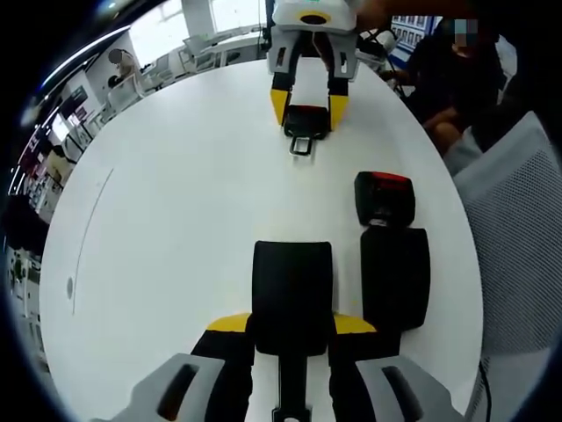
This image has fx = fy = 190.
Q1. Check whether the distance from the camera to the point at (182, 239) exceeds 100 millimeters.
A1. Yes

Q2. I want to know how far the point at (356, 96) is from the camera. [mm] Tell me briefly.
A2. Depth: 252 millimeters.

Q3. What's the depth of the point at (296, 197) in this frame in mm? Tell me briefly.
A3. Estimated at 167 millimeters.

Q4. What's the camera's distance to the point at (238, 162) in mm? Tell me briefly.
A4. It's about 190 millimeters away.

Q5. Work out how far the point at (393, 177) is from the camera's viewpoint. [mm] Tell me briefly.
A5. It's about 140 millimeters away.

